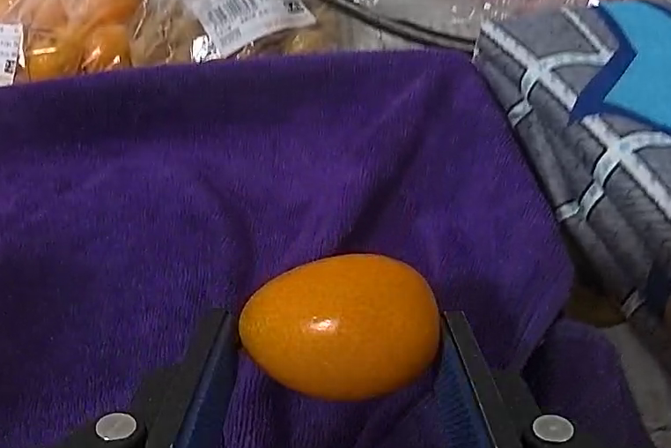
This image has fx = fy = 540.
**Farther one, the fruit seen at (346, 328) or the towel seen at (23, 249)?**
The towel

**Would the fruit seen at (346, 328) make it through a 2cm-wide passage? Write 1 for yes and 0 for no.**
0

